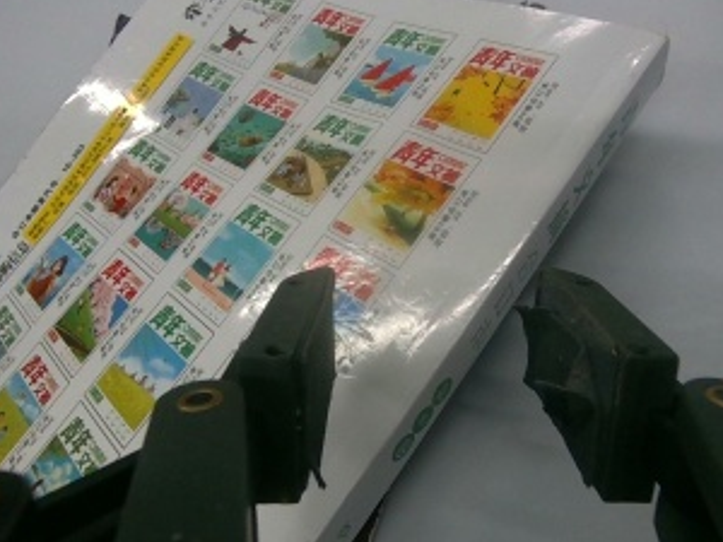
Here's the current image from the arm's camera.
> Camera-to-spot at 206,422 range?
6.7 centimetres
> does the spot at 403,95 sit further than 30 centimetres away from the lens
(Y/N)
N
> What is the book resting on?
A plain pale surface
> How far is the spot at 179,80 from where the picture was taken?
21.1 centimetres
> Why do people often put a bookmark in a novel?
It lets them find the page where they stopped reading.
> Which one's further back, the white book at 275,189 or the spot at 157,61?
the spot at 157,61
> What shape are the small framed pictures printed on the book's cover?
Rectangular
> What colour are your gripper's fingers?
Your gripper's fingers are very dark, close to black.
